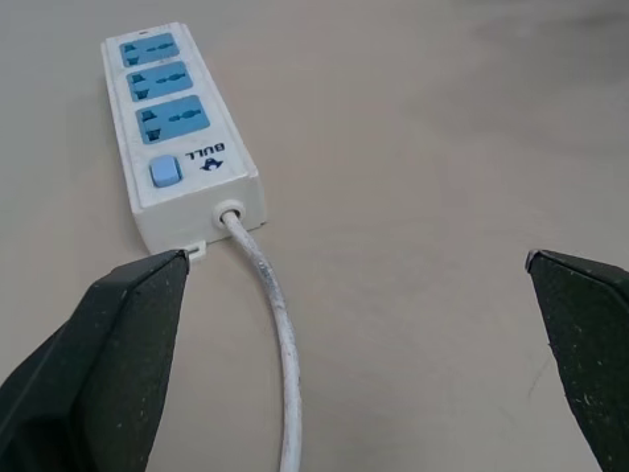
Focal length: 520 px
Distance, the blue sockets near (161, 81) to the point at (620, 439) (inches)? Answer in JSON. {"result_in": 10.3}
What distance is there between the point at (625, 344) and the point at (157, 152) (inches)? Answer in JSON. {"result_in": 8.0}
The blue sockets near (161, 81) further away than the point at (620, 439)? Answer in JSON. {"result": true}
